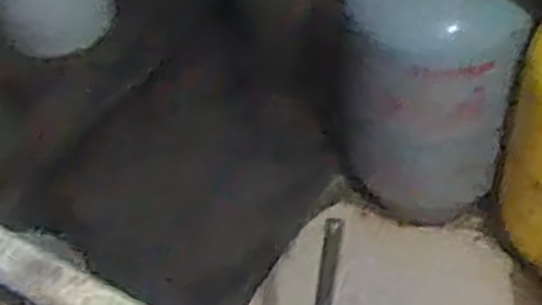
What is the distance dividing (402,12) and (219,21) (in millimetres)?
587

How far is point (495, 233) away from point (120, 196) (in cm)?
78.7

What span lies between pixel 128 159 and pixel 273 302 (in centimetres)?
49.8

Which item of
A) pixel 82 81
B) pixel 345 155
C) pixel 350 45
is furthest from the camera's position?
pixel 82 81

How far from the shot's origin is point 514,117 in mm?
1378

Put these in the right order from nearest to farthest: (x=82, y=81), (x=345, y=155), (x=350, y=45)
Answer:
1. (x=350, y=45)
2. (x=345, y=155)
3. (x=82, y=81)

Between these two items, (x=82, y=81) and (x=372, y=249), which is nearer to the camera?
(x=372, y=249)

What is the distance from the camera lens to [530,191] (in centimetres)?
137.9

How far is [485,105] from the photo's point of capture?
141.5 centimetres

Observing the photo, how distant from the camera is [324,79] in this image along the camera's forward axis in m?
1.647

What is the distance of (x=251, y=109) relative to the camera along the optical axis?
1842 mm

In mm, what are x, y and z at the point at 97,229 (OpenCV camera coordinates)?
(-348, 157, 1867)

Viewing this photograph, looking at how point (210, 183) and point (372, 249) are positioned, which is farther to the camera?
point (210, 183)

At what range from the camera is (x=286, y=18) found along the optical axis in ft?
5.573

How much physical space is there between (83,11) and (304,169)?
2.403 ft

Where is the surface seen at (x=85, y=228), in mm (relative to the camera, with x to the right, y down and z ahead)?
(-372, 154, 1869)

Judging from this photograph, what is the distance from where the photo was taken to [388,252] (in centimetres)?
156.6

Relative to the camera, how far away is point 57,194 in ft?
6.113

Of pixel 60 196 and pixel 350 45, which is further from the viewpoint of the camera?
pixel 60 196

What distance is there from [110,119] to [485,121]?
81.2 cm

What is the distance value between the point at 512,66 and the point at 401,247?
39.8 cm

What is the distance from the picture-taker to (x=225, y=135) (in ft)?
6.222

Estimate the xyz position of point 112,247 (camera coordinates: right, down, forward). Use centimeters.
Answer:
(-31.8, 19.3, 186.3)
